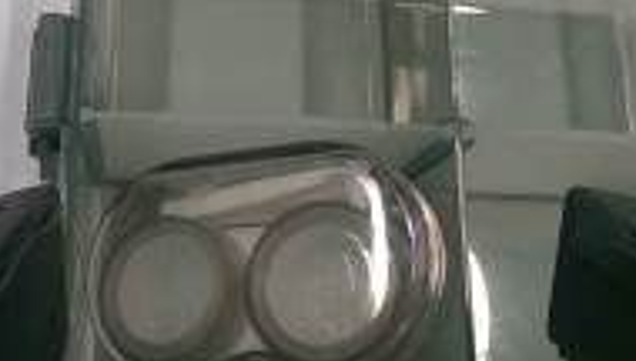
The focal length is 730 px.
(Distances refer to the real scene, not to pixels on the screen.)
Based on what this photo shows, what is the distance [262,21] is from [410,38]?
0.118 ft

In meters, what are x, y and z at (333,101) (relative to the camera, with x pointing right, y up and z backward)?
(0.003, 0.018, -0.167)

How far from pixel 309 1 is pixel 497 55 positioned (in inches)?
1.85

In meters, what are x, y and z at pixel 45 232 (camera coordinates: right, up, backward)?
(-0.029, -0.006, -0.075)

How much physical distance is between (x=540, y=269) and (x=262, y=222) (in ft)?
0.32

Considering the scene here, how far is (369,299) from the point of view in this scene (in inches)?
3.43

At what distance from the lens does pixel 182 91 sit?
0.16 m

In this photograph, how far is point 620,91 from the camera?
0.602ft

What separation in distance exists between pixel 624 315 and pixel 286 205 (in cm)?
4.0

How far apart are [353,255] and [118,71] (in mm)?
90

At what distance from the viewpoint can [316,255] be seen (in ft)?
0.30

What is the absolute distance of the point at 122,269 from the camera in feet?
0.30

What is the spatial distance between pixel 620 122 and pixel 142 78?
0.373 ft

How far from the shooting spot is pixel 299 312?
0.288ft

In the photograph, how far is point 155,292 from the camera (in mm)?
92

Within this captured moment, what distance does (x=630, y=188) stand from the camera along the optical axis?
166 millimetres

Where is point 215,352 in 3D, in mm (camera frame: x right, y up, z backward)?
(-13, -22, -90)

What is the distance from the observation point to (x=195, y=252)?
0.09 metres
